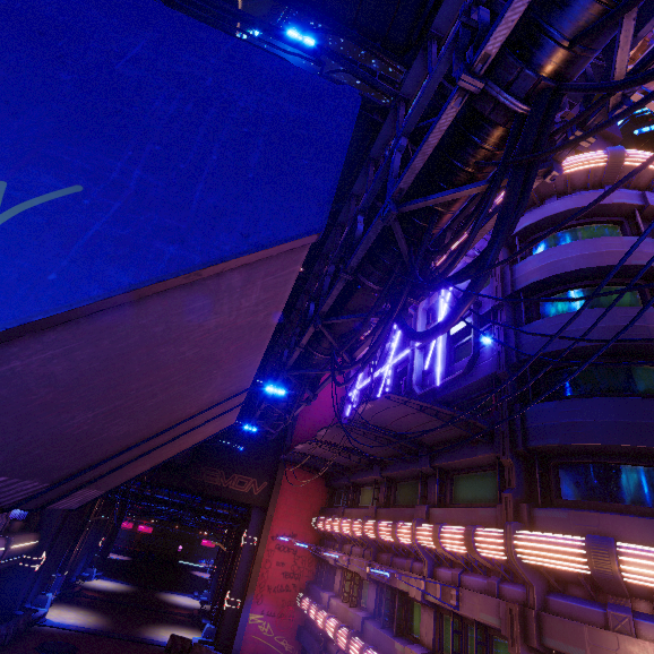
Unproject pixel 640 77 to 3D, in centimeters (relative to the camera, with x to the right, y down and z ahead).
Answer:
(322, -256, 371)

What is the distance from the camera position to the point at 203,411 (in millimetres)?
8131

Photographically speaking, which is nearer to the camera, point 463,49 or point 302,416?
point 463,49

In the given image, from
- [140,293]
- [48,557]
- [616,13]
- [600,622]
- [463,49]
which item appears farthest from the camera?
[48,557]

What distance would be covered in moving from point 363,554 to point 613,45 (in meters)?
21.8

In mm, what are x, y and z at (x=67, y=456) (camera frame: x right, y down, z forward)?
(-4148, 2066, 5768)

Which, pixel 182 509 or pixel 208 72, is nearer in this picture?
pixel 208 72

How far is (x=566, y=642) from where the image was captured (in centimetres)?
850

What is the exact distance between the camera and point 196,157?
365 cm

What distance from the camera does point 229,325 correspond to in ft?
15.5

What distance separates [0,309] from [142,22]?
3989 mm

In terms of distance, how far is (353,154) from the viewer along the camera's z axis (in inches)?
465

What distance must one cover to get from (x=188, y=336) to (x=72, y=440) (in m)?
2.73

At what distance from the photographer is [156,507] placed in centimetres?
3048

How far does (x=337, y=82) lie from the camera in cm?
1015

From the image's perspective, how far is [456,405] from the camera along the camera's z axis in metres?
16.6

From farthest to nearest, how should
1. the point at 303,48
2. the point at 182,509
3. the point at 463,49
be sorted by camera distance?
the point at 182,509
the point at 463,49
the point at 303,48

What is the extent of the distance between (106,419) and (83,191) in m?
3.51

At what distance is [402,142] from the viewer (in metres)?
8.00

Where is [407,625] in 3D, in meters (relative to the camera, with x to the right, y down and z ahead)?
(3.29, 12.13, 14.93)

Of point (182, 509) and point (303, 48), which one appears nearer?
point (303, 48)

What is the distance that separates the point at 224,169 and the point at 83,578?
43502 millimetres

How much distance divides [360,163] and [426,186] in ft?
18.4
